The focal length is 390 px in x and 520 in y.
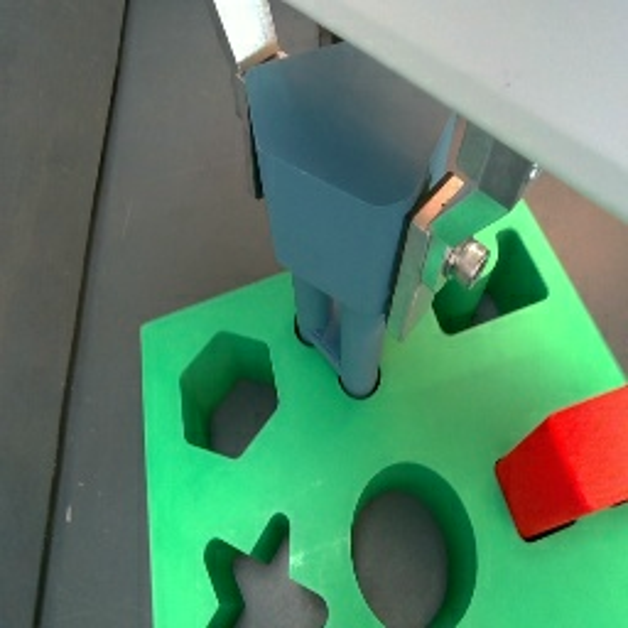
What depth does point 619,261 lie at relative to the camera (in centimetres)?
26.0

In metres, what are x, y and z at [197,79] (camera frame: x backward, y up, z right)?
(-0.380, 0.177, -0.108)

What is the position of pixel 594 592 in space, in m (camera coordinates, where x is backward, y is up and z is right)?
(-0.150, -0.082, 0.114)

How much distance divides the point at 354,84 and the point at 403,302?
0.059 metres

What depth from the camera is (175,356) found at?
209 millimetres

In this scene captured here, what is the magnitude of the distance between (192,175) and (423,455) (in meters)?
0.257

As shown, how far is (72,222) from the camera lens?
301 millimetres

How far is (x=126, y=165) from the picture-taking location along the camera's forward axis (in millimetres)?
343

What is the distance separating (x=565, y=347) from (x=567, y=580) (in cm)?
8.1

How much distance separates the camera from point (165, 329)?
216 mm

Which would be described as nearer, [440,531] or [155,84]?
[440,531]

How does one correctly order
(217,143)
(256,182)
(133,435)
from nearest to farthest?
1. (256,182)
2. (133,435)
3. (217,143)

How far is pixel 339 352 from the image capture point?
0.191 metres

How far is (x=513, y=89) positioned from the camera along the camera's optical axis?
0.060 meters

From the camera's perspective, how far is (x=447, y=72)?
0.067 m

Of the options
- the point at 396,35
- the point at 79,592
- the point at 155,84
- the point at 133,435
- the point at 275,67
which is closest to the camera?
the point at 396,35

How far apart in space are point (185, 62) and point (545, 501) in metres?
0.414

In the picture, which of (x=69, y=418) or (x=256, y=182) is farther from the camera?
(x=69, y=418)

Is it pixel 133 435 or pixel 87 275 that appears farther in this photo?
pixel 87 275

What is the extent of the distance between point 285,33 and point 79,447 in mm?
344

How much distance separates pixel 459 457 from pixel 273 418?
8.9 centimetres

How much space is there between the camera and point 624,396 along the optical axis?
129 mm

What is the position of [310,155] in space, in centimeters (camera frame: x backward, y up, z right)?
(-11.8, 3.7, 0.1)
